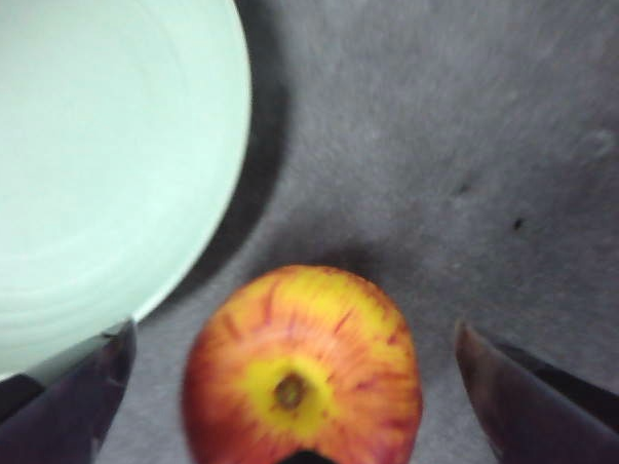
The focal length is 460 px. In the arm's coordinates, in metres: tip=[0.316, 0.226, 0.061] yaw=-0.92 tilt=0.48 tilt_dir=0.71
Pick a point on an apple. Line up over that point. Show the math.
Apple: pixel (306, 373)
Spot straight below the gripper: (298, 332)
Offset right in the image: about 0.003 m
Offset up in the image: about -0.010 m
Image right, in the arm's axes = (cos(yaw), sin(yaw)) = (cos(-0.92), sin(-0.92)) = (0.606, -0.796)
Image up, in the arm's axes = (-sin(yaw), cos(yaw)) = (0.796, 0.606)
Move = offset right * image right + offset up * image up = 0.003 * (0.606, -0.796) + (-0.010) * (0.796, 0.606) = (-0.006, -0.008) m
Target = tip + move = (0.316, 0.226) + (-0.006, -0.008) = (0.310, 0.218) m
Length of the move = sqrt((-0.006)^2 + (-0.008)^2) = 0.010 m
Lined up already (within 0.02 m)? 0.010 < 0.02, so yes
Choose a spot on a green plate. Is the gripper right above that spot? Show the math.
Green plate: pixel (86, 172)
Spot straight below the gripper: (298, 332)
Offset right in the image: about -0.087 m
Offset up in the image: about 0.059 m
Image right, in the arm's axes = (cos(yaw), sin(yaw)) = (cos(-0.92), sin(-0.92)) = (0.606, -0.796)
Image up, in the arm's axes = (-sin(yaw), cos(yaw)) = (0.796, 0.606)
Move = offset right * image right + offset up * image up = -0.087 * (0.606, -0.796) + 0.059 * (0.796, 0.606) = (-0.006, 0.105) m
Target = tip + move = (0.316, 0.226) + (-0.006, 0.105) = (0.310, 0.331) m
Length of the move = sqrt((-0.006)^2 + 0.105^2) = 0.105 m
Lined up (within 0.02 m)? 0.105 >= 0.02, so no
